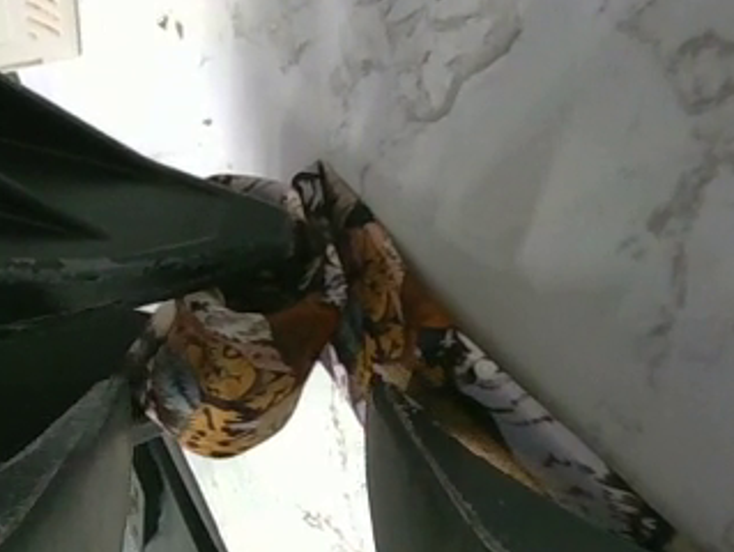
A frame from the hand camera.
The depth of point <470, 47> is 0.136 m.
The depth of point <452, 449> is 0.111 m.
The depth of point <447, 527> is 0.089 m.
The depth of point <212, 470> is 0.325 m.
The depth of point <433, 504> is 0.095 m.
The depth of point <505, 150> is 0.135 m.
